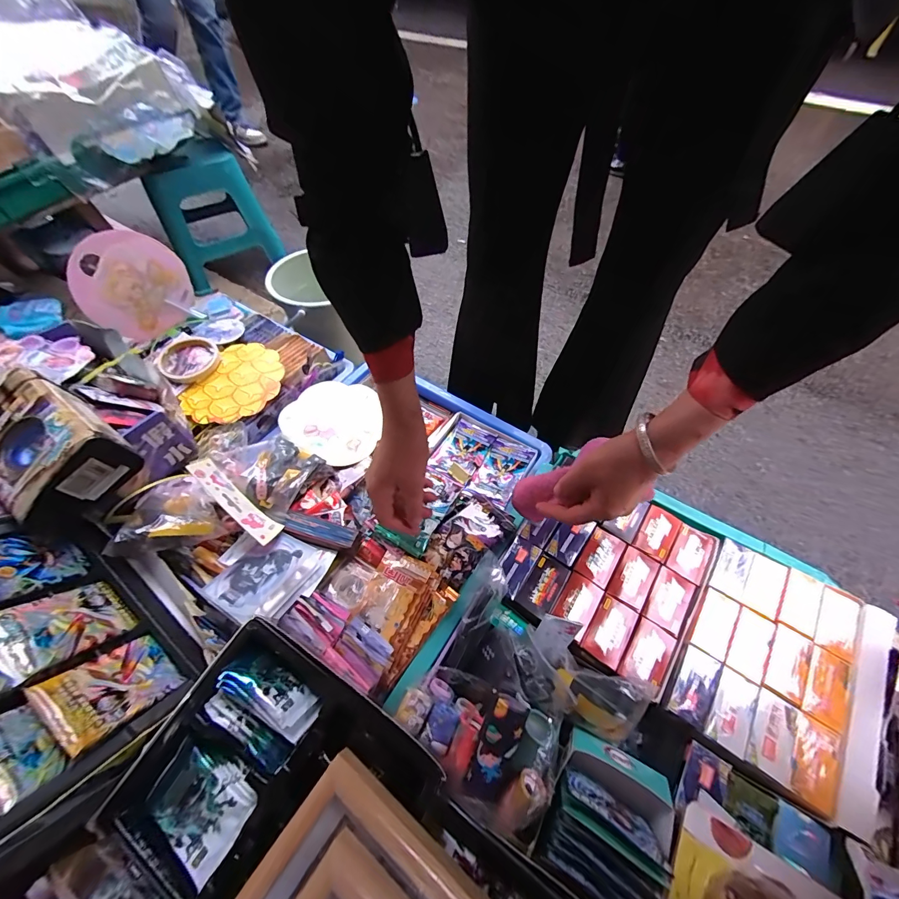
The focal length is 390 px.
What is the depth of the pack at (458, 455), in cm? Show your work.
Endpoints: (477, 423), (447, 475)
Physical size: about 9.7 cm
Size in the image = sqrt((477 - 447)^2 + (475 - 423)^2) = 60 px
Depth = focal length * physical size / size in the image = 390 * 9.7 / 60 = 63.0 cm
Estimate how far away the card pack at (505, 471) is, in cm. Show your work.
Endpoints: (521, 443), (487, 499)
Physical size: about 10.0 cm
Size in the image = sqrt((521 - 487)^2 + (499 - 443)^2) = 66 px
Depth = focal length * physical size / size in the image = 390 * 10.0 / 66 = 59.1 cm
